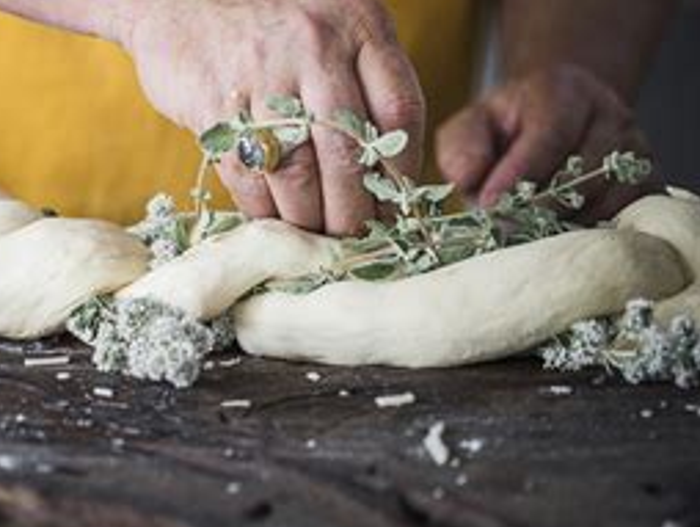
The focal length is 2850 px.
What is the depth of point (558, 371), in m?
1.079
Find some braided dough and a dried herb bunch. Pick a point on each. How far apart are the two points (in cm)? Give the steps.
Braided dough: pixel (216, 280), depth ≈ 110.9 cm
Dried herb bunch: pixel (392, 191), depth ≈ 109.7 cm
Offset across the image ≈ 7.6 cm
Depth offset = 110.9 - 109.7 = 1.2 cm
Distance = √(offset across the image² + depth offset²) = √(7.6² + 1.2²) = 7.7 cm
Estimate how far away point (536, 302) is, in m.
1.083
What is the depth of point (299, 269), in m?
1.120
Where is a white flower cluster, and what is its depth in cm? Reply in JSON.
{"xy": [637, 349], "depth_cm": 105.9}
